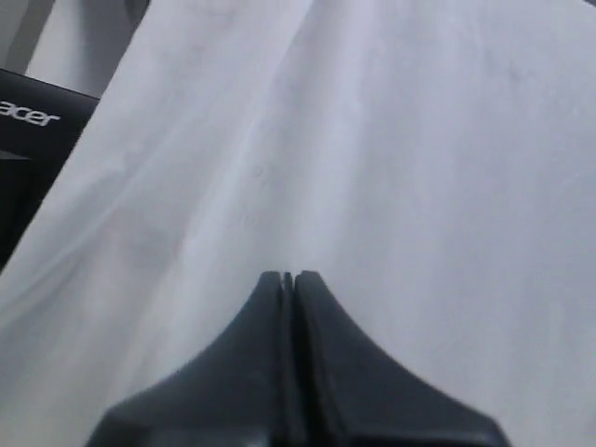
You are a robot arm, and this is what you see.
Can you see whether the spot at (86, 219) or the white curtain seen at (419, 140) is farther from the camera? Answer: The white curtain seen at (419, 140) is further.
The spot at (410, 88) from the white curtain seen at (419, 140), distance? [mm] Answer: The distance is about 91 mm.
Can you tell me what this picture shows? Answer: A pale, softly creased cloth fills most of the view, with part of a black acer-branded object at the left edge and a dark gripper at the bottom.
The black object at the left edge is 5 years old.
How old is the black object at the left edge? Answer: 5 years old.
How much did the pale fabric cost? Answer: I can't tell its price from the photo.
